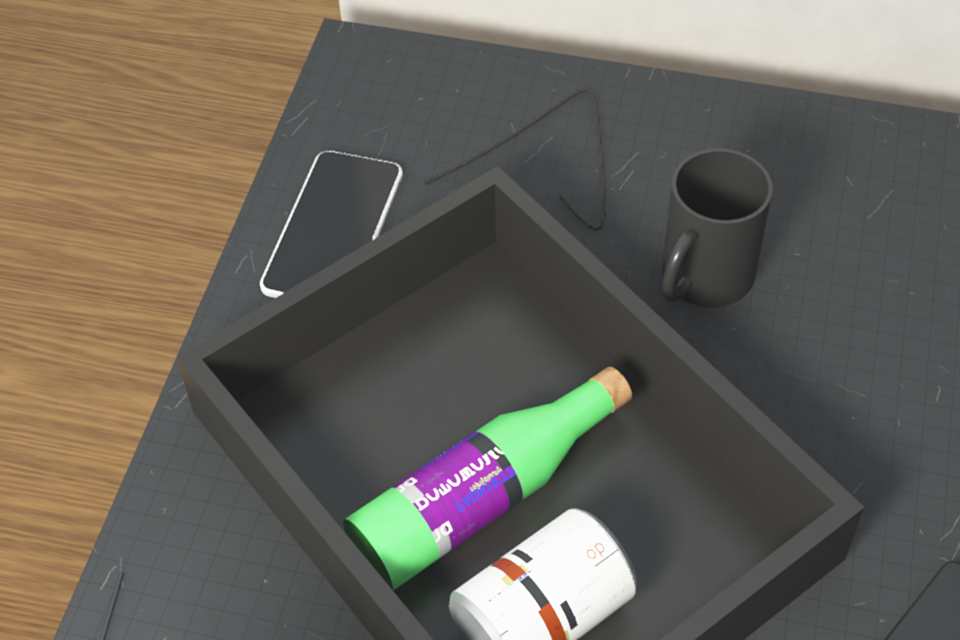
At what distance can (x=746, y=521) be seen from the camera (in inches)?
43.73

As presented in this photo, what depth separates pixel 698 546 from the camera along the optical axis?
1099 millimetres

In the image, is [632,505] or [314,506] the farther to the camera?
[632,505]

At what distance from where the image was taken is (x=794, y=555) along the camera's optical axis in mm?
1013

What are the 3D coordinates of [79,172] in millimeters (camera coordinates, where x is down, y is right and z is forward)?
(-223, -604, 2309)

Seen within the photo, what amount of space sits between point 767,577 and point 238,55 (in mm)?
1668

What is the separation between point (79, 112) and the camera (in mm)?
2384

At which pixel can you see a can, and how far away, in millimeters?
(548, 585), 1003 millimeters

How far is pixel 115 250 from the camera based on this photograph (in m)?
2.216

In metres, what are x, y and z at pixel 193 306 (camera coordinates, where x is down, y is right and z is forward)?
(-0.019, -0.403, 2.152)

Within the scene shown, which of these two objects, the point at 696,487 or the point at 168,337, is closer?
the point at 696,487

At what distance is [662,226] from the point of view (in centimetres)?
128.3

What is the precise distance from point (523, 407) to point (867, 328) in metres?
0.284

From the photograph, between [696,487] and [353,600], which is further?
[696,487]

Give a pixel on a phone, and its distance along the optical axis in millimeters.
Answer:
(331, 217), 1286 millimeters

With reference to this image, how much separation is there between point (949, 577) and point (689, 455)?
203 mm

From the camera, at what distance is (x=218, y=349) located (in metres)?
1.124

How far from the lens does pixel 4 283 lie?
85.98 inches

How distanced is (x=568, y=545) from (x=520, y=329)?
246 mm
